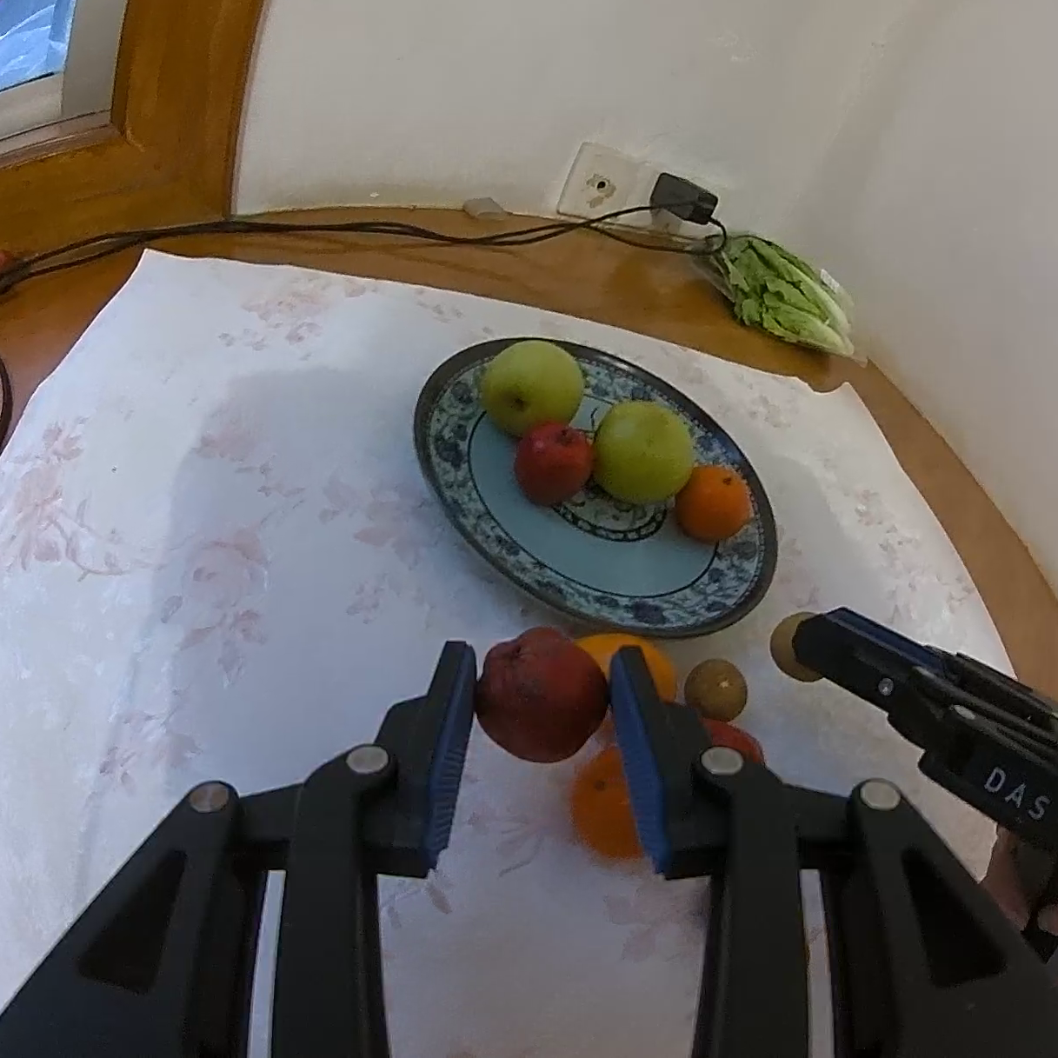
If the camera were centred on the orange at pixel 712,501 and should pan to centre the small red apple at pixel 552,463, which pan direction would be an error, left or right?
right

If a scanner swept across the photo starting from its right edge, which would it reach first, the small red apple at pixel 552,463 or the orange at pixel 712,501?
the orange

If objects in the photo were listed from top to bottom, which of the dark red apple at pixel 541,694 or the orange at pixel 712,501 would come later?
the dark red apple

